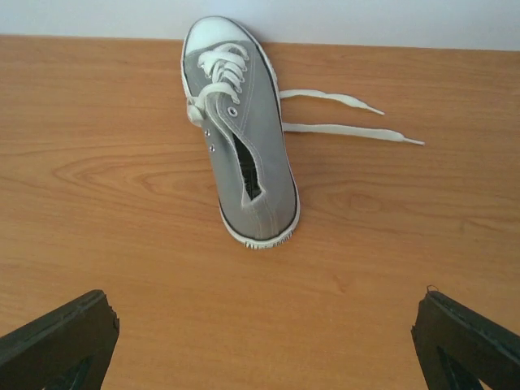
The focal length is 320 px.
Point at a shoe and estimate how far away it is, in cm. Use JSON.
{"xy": [233, 97], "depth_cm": 25.5}
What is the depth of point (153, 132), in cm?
33.2
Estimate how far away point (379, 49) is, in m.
0.35
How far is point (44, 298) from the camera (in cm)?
26.7
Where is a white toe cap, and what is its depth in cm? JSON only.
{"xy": [212, 30], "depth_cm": 32.2}
